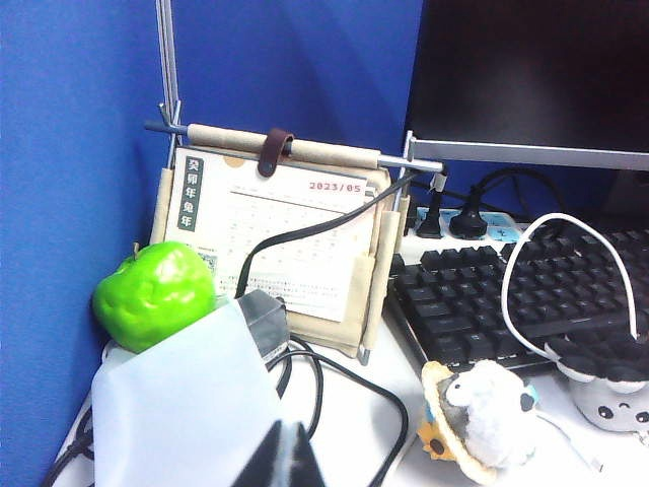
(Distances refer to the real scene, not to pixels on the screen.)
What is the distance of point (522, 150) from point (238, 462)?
0.338m

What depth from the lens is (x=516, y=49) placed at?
368 mm

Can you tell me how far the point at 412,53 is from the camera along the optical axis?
0.502m

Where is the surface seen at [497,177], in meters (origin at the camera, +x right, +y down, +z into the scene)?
(0.188, -0.078, 0.529)

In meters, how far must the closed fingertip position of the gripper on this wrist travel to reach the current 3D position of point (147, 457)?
0.156

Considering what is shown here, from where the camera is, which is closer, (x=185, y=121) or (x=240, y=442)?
(x=240, y=442)

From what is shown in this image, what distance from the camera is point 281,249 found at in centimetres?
36.4

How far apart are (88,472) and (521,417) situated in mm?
249

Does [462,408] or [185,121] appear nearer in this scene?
[462,408]

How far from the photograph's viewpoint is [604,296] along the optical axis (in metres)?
0.402

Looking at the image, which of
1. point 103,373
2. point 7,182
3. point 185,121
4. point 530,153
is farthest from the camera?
point 185,121

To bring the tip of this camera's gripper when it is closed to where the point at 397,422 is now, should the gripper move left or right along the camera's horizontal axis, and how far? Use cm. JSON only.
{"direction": "right", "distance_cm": 5.3}

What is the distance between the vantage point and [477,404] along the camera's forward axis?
254mm

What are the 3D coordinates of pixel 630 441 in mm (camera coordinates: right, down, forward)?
(202, 134, 313)

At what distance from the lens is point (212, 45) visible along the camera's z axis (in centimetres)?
49.0

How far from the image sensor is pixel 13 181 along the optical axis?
0.220 metres

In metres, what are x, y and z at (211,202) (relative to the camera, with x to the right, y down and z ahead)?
(-0.099, -0.035, 0.375)

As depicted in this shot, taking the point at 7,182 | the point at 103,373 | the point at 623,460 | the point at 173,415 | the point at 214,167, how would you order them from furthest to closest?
the point at 214,167, the point at 623,460, the point at 103,373, the point at 173,415, the point at 7,182

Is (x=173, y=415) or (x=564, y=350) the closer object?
(x=173, y=415)

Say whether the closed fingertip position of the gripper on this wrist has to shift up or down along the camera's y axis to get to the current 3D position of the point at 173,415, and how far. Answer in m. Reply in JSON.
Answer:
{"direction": "down", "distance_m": 0.050}

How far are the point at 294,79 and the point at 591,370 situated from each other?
39.8 centimetres

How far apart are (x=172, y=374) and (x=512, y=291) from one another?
28.3 cm

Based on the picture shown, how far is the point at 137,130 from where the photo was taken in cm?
39.6

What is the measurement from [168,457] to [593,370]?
261 millimetres

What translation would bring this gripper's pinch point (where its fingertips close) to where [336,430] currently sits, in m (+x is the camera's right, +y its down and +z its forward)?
(0.011, 0.084, 0.209)

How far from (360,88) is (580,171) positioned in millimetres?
280

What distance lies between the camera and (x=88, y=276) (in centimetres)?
31.2
